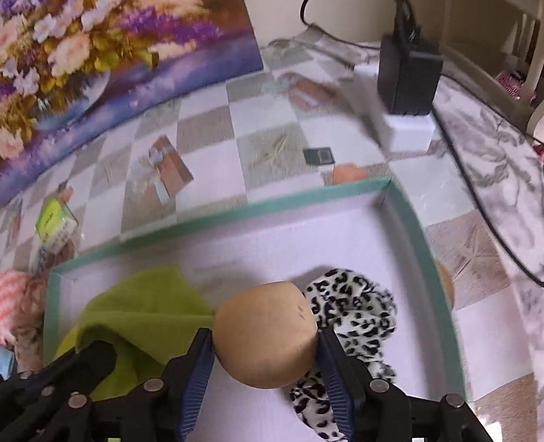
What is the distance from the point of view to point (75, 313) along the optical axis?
183 millimetres

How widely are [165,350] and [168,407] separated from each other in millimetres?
68

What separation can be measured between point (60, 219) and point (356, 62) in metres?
0.402

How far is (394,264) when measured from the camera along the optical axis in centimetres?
16.1

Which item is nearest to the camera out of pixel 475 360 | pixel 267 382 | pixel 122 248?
pixel 267 382

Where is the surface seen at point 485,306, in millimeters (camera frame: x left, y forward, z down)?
(-152, 136, 52)

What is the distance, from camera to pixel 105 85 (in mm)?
287

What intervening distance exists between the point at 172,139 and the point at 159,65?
0.434 ft

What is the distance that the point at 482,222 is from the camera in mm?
165

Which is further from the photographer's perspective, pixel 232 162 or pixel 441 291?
pixel 232 162

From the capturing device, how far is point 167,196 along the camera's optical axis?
227mm

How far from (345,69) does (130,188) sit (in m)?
0.293

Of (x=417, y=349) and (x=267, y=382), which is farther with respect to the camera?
(x=417, y=349)

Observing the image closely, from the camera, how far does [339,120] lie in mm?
241

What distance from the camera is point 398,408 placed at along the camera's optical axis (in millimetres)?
56

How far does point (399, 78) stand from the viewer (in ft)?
0.540

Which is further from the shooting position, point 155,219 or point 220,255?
point 155,219

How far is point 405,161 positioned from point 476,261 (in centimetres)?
10.4

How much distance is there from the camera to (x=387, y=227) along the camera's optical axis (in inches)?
6.85

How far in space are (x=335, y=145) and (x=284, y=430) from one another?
0.222 meters

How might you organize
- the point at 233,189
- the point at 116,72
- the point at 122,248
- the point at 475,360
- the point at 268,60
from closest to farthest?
the point at 475,360 → the point at 122,248 → the point at 233,189 → the point at 116,72 → the point at 268,60

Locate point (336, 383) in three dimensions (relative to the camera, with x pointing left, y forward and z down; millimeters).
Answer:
(-23, 78, 56)

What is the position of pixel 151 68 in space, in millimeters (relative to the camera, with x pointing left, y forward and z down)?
(157, 291, -215)
